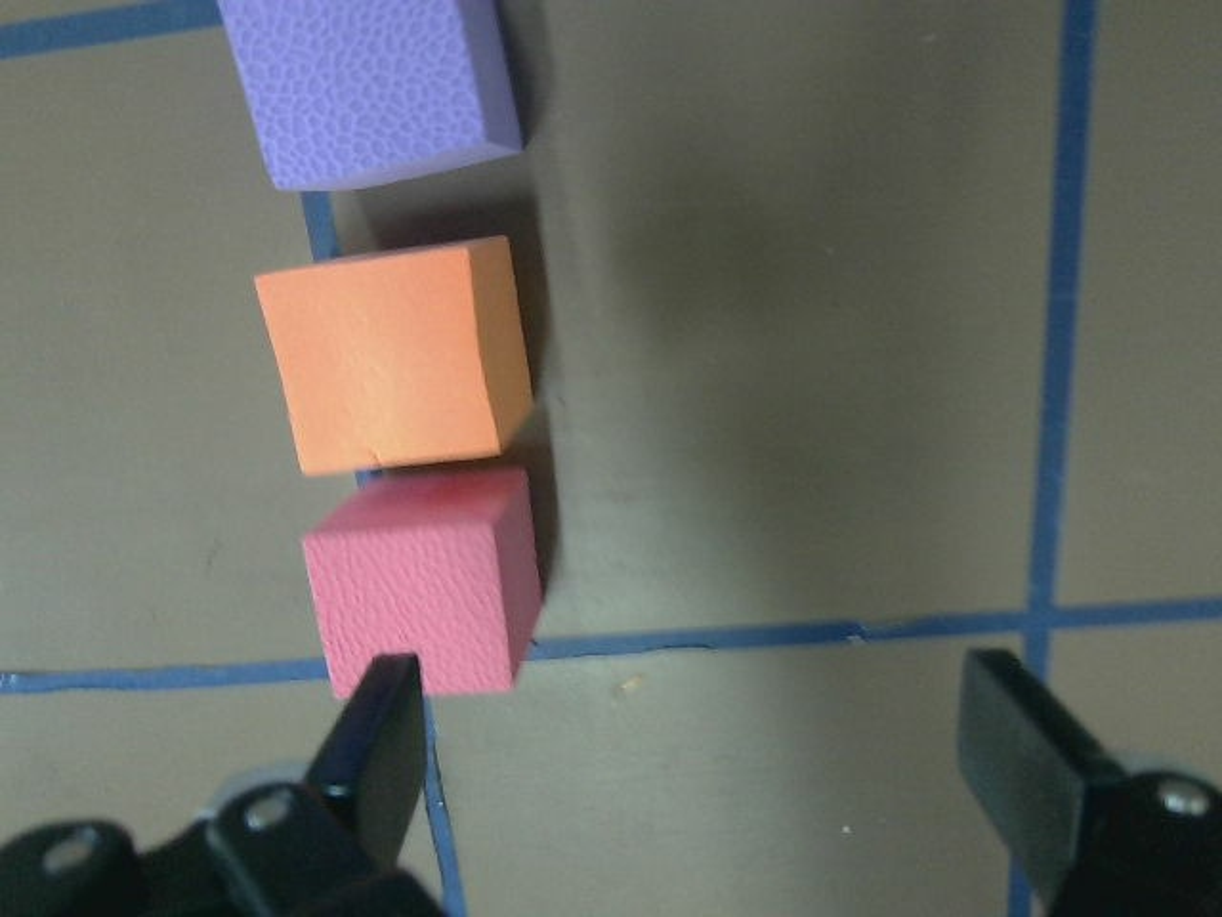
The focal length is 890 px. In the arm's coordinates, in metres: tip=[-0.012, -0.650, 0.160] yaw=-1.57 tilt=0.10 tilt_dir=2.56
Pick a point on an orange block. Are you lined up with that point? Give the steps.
Orange block: at (401, 352)
Where the gripper would land: (694, 433)
Offset right in the picture ≈ -0.082 m
Offset up in the picture ≈ 0.040 m
Picture right, in the arm's axes = (cos(yaw), sin(yaw)) = (cos(-1.57), sin(-1.57)) = (0.001, -1.000)
Picture up, in the arm's axes = (-sin(yaw), cos(yaw)) = (1.000, 0.001)
Move = offset right · picture right + offset up · picture up = -0.082 · (0.001, -1.000) + 0.040 · (1.000, 0.001) = (0.040, 0.082) m
New position = tip + move = (-0.012, -0.650) + (0.040, 0.082) = (0.028, -0.568) m
Distance to move = √(0.040² + 0.082²) = 0.091 m
Lined up (within 0.02 m)? 0.091 ≥ 0.02, so no
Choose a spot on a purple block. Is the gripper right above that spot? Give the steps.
Purple block: at (367, 90)
Where the gripper would land: (694, 433)
Offset right in the picture ≈ -0.082 m
Offset up in the picture ≈ 0.107 m
Picture right, in the arm's axes = (cos(yaw), sin(yaw)) = (cos(-1.57), sin(-1.57)) = (0.001, -1.000)
Picture up, in the arm's axes = (-sin(yaw), cos(yaw)) = (1.000, 0.001)
Move = offset right · picture right + offset up · picture up = -0.082 · (0.001, -1.000) + 0.107 · (1.000, 0.001) = (0.107, 0.082) m
New position = tip + move = (-0.012, -0.650) + (0.107, 0.082) = (0.095, -0.568) m
Distance to move = √(0.107² + 0.082²) = 0.135 m
Lined up (within 0.02 m)? 0.135 ≥ 0.02, so no
